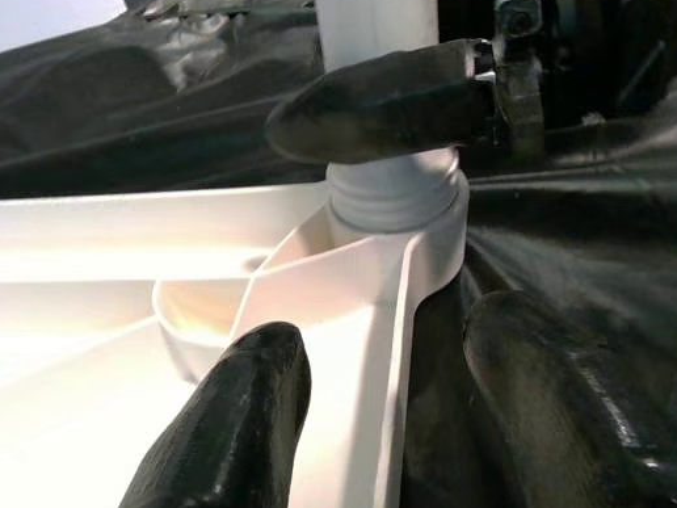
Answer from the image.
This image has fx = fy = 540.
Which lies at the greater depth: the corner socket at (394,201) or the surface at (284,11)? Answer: surface at (284,11)
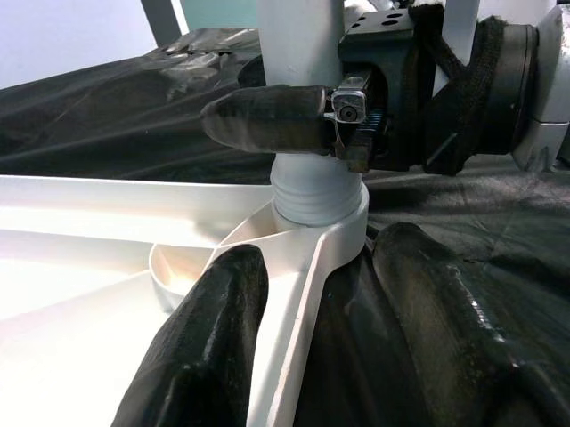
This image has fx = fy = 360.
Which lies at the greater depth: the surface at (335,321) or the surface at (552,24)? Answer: surface at (335,321)
